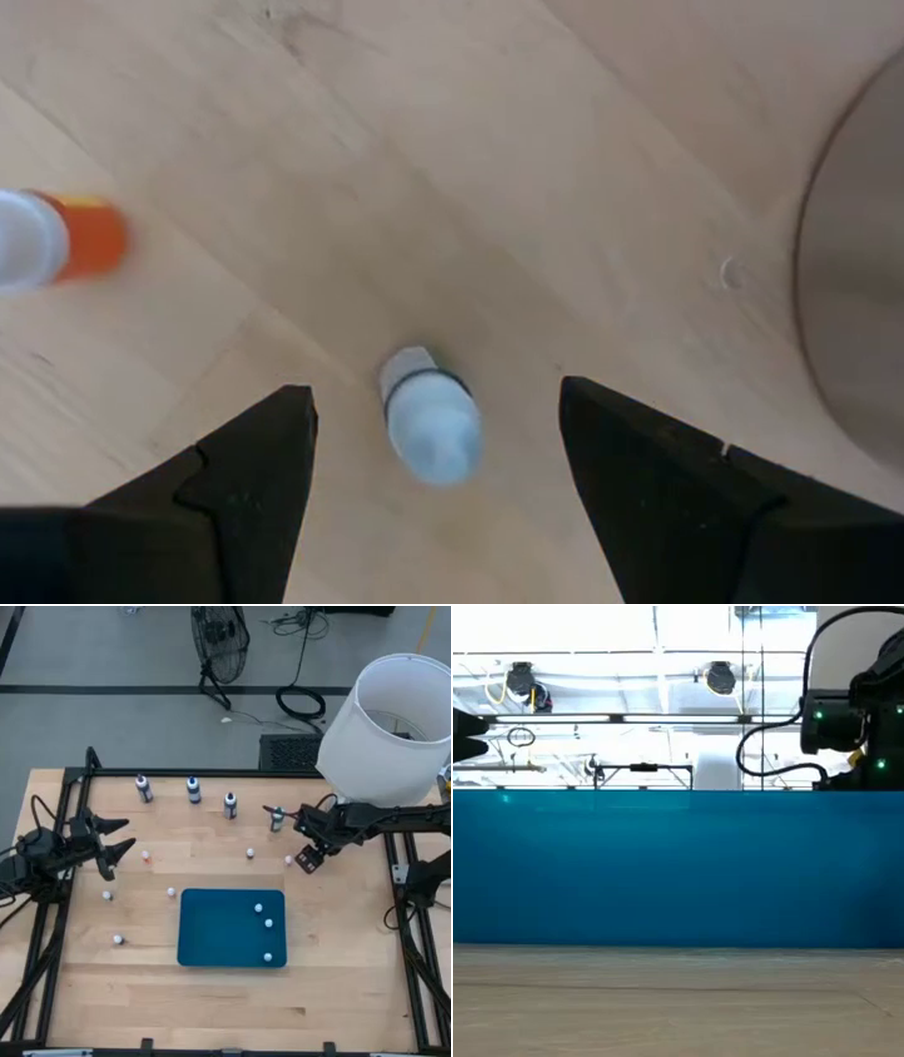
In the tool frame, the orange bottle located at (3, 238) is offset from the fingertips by 7.3 cm left, 3.5 cm up and 1.0 cm back.
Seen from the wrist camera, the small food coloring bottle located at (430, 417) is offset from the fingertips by 0.3 cm left.
